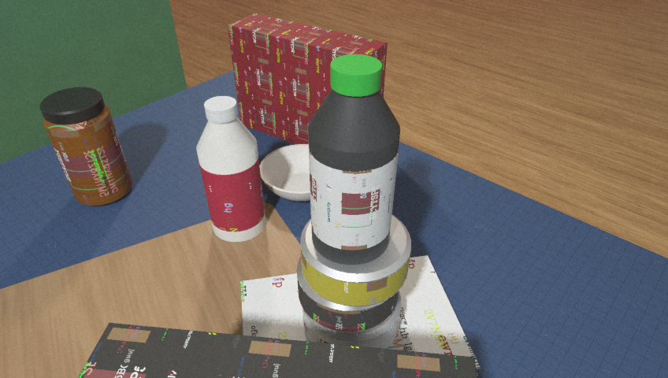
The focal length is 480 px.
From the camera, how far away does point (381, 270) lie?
0.338 m

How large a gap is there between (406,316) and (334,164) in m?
0.204

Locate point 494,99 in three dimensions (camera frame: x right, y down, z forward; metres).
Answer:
(0.759, -0.423, 2.268)

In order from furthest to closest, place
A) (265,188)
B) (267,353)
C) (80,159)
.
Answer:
(265,188), (80,159), (267,353)

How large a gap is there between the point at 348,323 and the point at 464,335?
0.117 metres

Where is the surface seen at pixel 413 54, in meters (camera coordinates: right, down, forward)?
(0.444, -0.754, 2.688)

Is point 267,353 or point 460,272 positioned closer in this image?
point 267,353

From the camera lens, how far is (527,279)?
48.5 centimetres

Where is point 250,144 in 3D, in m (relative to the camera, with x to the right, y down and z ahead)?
(-0.082, -0.044, 0.473)

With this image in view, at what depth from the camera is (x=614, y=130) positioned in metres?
2.050

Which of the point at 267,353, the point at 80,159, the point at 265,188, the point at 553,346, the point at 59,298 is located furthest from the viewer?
the point at 265,188

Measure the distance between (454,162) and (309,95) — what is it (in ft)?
4.378

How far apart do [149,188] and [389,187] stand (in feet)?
1.289

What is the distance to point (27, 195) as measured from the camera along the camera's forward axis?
1.932 ft

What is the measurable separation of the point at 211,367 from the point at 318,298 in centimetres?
14.0

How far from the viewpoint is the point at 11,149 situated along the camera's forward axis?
0.834 metres

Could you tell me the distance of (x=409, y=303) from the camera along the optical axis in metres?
0.445

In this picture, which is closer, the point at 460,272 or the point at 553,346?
the point at 553,346

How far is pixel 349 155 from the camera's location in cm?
28.4

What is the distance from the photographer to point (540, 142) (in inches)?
77.55

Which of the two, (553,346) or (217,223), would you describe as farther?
(217,223)

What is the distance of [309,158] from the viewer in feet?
1.020

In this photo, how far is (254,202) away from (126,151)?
0.268 meters
